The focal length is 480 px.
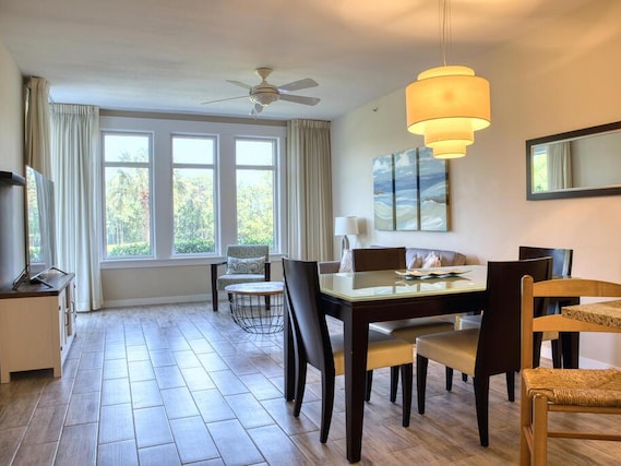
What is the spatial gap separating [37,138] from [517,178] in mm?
4863

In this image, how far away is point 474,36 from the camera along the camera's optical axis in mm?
4065

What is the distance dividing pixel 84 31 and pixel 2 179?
1364mm

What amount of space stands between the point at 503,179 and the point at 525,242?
628 mm

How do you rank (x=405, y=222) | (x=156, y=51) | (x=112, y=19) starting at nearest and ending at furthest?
(x=112, y=19) < (x=156, y=51) < (x=405, y=222)

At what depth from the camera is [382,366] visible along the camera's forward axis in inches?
99.1

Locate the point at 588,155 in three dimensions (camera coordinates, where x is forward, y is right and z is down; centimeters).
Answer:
(349, 206, -57)

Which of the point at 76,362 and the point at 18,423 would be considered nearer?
the point at 18,423

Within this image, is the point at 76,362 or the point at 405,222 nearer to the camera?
the point at 76,362

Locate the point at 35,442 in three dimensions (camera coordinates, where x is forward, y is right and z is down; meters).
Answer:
(2.57, -1.44, 1.10)

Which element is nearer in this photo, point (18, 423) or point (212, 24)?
point (18, 423)

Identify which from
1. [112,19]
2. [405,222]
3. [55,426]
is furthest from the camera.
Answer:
[405,222]

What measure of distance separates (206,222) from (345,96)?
282 centimetres

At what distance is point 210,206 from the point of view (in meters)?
7.35

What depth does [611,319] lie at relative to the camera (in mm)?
1137

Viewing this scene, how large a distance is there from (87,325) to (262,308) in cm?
208

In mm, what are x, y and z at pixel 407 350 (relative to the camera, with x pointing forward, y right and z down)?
(2556, 521, 631)

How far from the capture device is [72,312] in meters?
4.74

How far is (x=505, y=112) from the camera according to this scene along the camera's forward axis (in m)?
4.26

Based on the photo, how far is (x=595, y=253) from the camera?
3467 mm

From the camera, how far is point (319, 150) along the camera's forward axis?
302 inches

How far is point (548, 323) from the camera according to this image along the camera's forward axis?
5.85ft

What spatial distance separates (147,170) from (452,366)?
5.69 metres
